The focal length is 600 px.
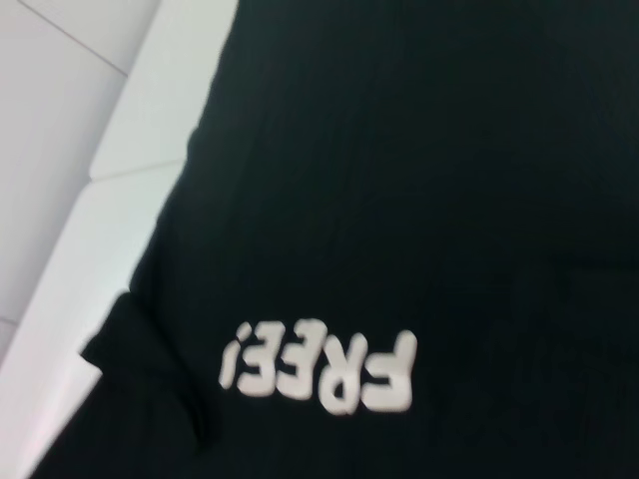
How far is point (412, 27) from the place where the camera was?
490mm

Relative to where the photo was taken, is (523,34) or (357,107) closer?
(523,34)

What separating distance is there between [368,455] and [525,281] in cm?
13.2

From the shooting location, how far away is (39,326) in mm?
725

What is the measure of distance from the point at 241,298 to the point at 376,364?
15.7 cm

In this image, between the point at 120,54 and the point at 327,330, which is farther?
the point at 120,54

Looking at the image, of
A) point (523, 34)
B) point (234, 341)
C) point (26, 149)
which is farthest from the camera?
point (26, 149)

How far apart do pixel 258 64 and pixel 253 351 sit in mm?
324

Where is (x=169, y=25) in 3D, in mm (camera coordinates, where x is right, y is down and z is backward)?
(-223, -309, -870)

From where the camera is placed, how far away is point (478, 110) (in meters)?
0.41

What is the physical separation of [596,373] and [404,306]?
0.12m

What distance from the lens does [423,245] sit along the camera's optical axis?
387 millimetres

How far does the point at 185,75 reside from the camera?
0.76m

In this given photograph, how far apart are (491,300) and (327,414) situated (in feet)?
0.41

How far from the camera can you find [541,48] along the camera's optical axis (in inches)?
15.50

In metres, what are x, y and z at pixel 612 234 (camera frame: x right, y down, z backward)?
(0.146, -0.004, -0.310)

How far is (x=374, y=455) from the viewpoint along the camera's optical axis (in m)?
0.35

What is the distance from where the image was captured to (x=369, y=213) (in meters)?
0.43

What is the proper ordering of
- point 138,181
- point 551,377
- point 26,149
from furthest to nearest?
point 26,149, point 138,181, point 551,377

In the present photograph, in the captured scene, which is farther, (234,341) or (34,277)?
(34,277)

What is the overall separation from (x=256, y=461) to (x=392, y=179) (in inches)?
8.46

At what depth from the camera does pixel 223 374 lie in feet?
1.52

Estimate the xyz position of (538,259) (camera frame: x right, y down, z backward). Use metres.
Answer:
(0.116, 0.010, -0.331)
